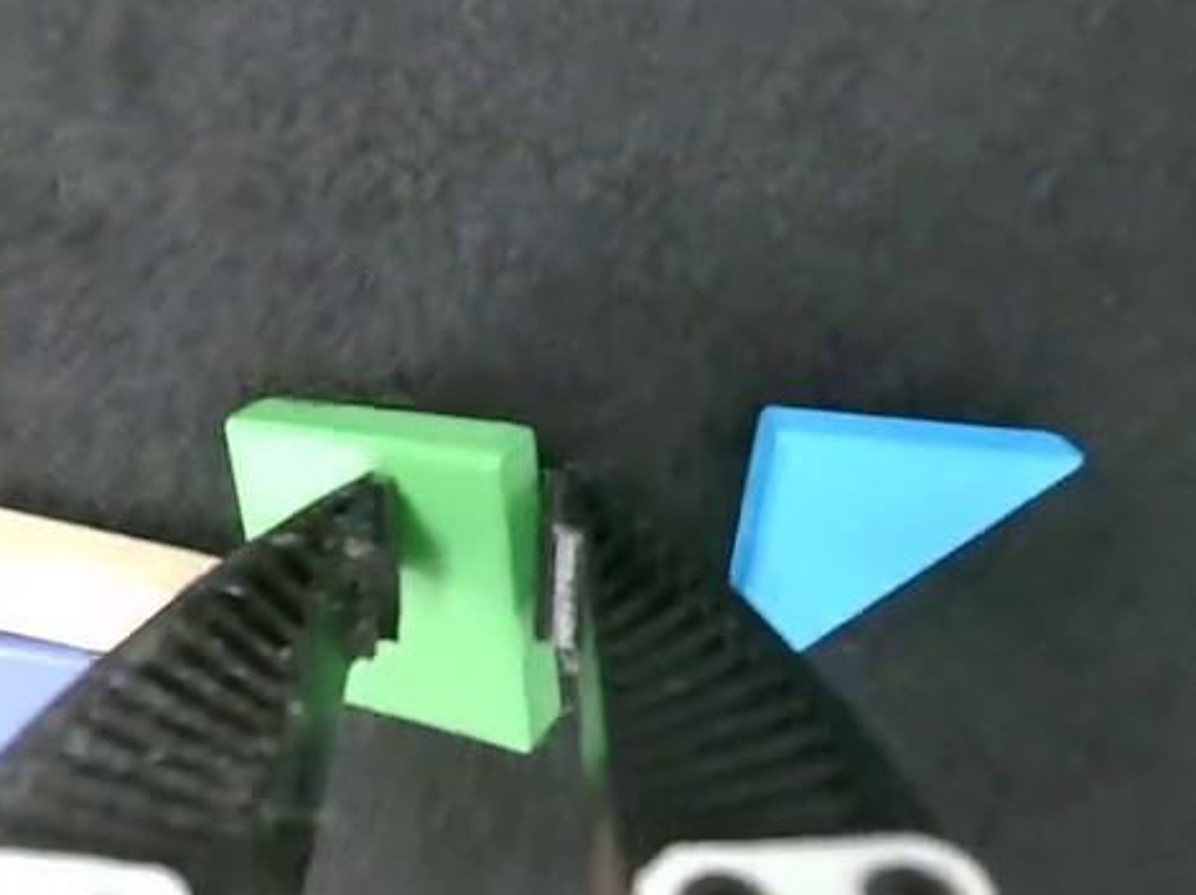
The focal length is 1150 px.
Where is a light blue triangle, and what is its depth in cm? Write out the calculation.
Position in the image: (861, 499)
Edge pixels: (836, 412), (936, 562)
Span in pixels = sqrt((936 - 836)^2 + (562 - 412)^2) = 180 px
Real span ≈ 2.1 cm
Distance = focal length * real span / span in pixels = 1150 * 2.1 / 180 = 13.4 cm
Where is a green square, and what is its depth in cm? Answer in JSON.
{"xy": [464, 669], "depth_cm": 13.0}
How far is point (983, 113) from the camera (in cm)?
12.1
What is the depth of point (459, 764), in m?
0.150
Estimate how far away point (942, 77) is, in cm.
12.0
